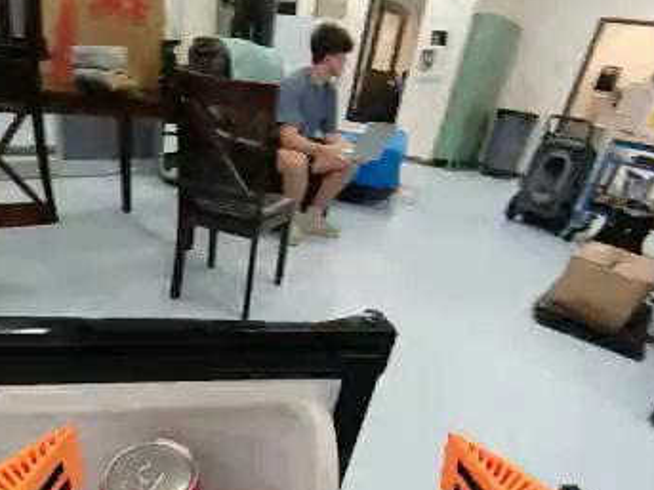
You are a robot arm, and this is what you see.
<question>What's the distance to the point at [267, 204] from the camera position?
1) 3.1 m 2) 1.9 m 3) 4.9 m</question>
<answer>2)</answer>
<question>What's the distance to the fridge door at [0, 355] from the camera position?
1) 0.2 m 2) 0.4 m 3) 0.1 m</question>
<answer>1)</answer>
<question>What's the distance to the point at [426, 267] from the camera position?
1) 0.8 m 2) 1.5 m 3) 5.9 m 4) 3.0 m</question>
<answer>4)</answer>
